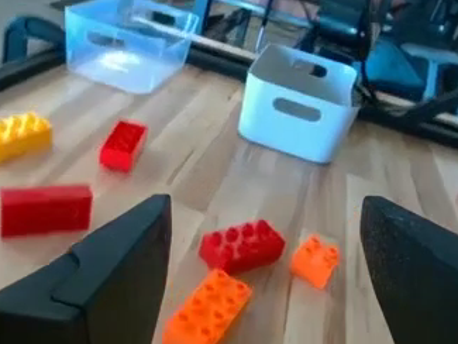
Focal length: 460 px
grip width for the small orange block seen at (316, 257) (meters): 0.030
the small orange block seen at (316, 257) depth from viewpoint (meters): 0.365
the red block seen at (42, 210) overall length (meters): 0.062
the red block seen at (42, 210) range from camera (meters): 0.329
